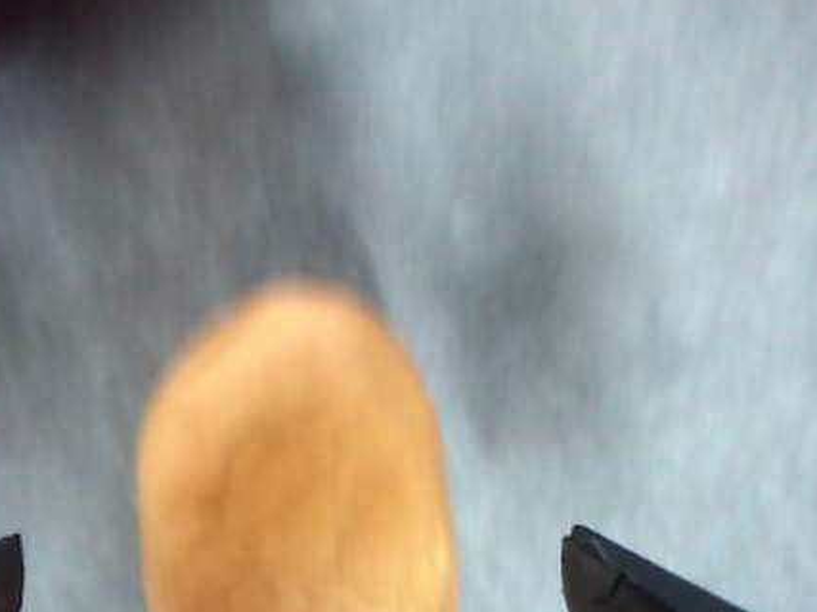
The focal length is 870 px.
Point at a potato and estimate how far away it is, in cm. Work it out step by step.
Position in the image: (301, 549)
Edges: (145, 574), (452, 535)
Apparent span = sqrt((452 - 145)^2 + (574 - 535)^2) = 309 px
Physical span ≈ 5.2 cm
Depth = focal length * physical span / apparent span = 870 * 5.2 / 309 = 14.6 cm
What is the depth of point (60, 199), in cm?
19.4
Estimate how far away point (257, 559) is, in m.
0.135
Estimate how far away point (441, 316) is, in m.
0.193
